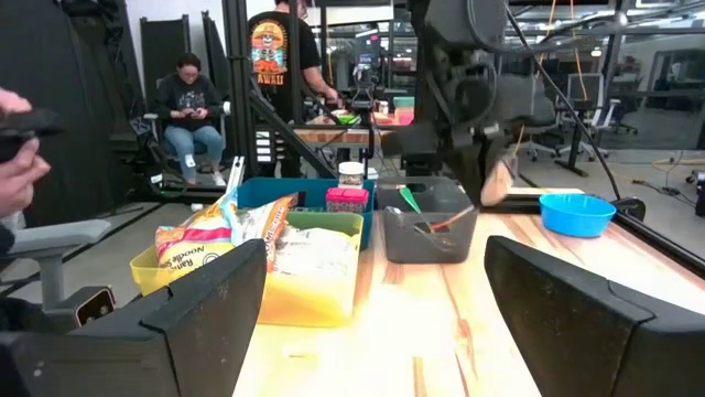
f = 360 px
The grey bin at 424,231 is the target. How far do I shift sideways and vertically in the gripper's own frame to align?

right 9.0 cm and down 15.9 cm

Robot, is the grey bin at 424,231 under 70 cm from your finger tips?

yes

